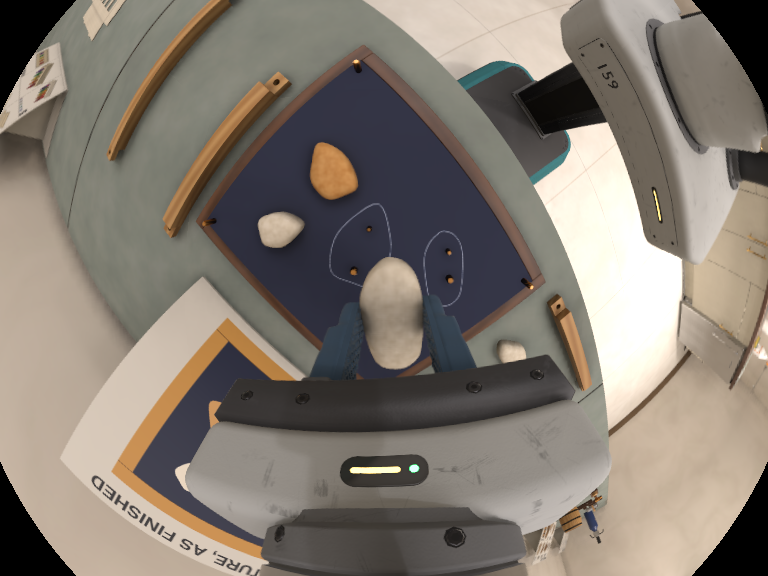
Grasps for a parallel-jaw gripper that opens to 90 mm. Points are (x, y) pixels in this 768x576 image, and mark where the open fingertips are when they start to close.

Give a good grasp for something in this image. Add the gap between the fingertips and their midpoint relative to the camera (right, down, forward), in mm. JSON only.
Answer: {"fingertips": [[212, 196], [219, 121]], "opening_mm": 82, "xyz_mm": [-175, -134, 198]}

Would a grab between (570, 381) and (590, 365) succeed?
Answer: No

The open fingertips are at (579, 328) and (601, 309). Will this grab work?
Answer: No

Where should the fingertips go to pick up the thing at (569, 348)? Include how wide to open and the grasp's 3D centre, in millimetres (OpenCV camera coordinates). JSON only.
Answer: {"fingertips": [[561, 356], [582, 339]], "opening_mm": 40, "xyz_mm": [265, 84, 282]}

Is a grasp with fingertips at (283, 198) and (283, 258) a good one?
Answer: Yes

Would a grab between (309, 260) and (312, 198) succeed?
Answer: No

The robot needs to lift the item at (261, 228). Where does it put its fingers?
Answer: [[282, 200], [285, 256]]

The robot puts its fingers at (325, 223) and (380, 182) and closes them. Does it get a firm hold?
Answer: No

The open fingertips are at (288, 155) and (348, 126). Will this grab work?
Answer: No

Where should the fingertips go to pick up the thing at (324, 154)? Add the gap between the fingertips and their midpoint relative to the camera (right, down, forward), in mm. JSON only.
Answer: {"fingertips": [[302, 185], [362, 156]], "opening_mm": 58, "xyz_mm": [-45, -100, 198]}

